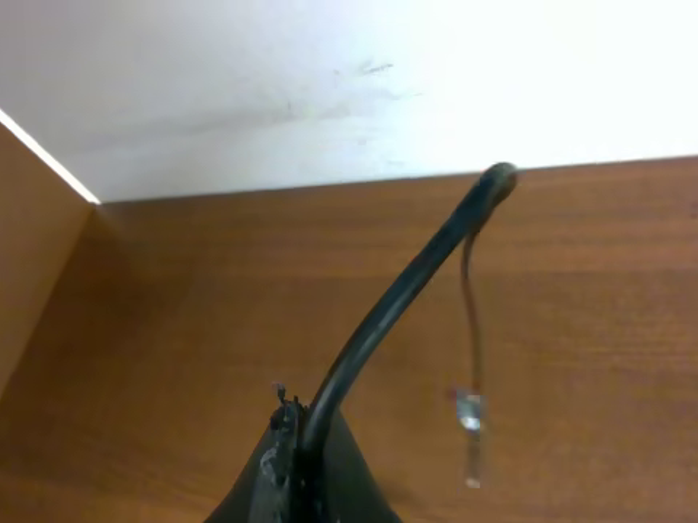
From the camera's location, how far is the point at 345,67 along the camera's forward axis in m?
0.509

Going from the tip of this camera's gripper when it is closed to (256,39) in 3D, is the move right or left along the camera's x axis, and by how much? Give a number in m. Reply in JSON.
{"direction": "left", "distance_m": 0.090}

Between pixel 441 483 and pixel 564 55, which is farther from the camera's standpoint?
pixel 564 55

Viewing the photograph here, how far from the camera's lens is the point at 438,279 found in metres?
0.545

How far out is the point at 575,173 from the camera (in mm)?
576

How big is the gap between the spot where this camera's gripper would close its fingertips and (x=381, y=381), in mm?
414

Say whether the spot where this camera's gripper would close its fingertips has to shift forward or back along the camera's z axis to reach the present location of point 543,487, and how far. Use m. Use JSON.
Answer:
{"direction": "forward", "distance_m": 0.318}

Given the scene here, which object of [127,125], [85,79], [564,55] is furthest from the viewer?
[127,125]

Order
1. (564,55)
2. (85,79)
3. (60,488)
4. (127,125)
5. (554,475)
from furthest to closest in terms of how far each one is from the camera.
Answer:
(127,125)
(85,79)
(60,488)
(564,55)
(554,475)

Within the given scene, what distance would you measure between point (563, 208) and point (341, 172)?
279 millimetres

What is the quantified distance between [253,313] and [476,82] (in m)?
0.365

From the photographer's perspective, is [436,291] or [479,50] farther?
[436,291]

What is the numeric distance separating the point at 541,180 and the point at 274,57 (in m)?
0.344

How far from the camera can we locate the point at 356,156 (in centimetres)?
62.0

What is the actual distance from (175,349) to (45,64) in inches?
15.02

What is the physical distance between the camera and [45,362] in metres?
0.620

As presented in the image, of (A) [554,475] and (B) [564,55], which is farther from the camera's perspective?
(B) [564,55]

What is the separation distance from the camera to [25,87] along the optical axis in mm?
580

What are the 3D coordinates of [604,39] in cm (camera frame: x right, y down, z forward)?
(23.7, -20.7, 45.3)

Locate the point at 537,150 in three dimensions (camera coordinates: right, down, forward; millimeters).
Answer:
(223, -132, 576)

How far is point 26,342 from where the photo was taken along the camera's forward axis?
2.123ft

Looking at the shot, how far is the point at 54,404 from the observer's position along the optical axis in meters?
0.578

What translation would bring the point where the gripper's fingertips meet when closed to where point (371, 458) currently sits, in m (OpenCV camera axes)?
(0.029, 0.157, 0.363)

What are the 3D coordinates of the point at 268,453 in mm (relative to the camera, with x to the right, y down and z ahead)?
(-12, 30, 71)

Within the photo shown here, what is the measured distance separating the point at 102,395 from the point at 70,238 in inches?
11.64

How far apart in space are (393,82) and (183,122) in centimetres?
27.6

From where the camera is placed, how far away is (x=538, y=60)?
18.81 inches
